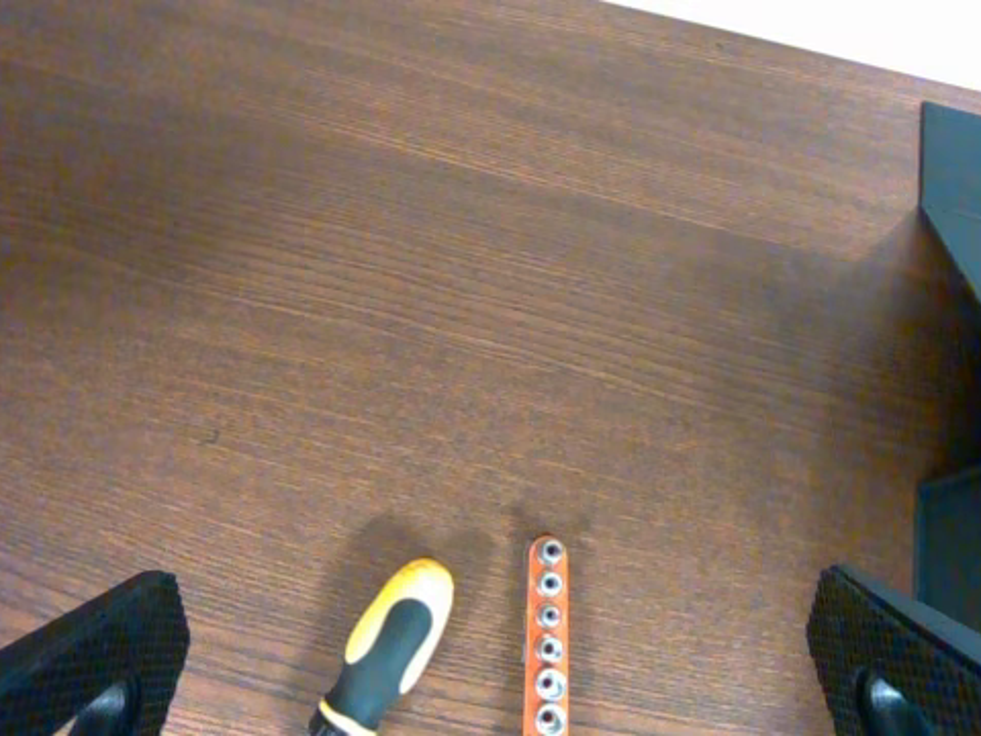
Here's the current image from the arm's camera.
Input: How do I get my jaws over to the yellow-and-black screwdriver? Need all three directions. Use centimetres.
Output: left: 4.1 cm, down: 12.7 cm, forward: 10.6 cm
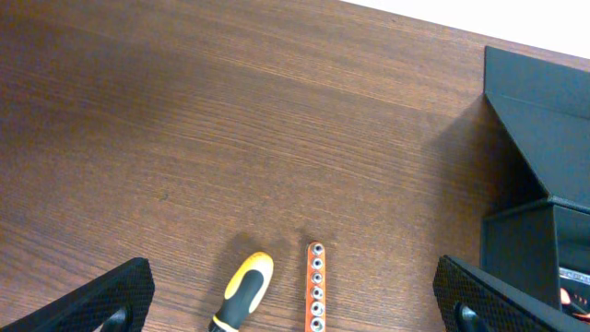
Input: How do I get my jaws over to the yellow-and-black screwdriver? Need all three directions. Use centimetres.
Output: left: 4.1 cm, down: 12.6 cm, forward: 10.7 cm
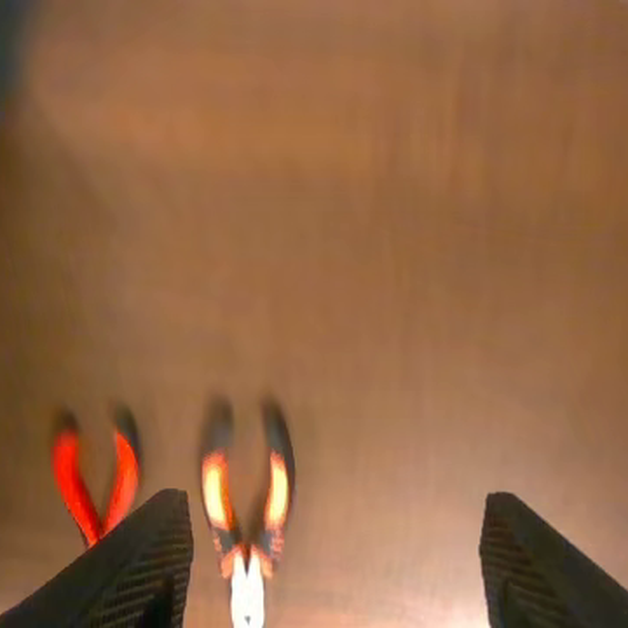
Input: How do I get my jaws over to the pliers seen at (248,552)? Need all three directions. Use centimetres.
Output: left: 5.3 cm, down: 20.1 cm, forward: 17.7 cm
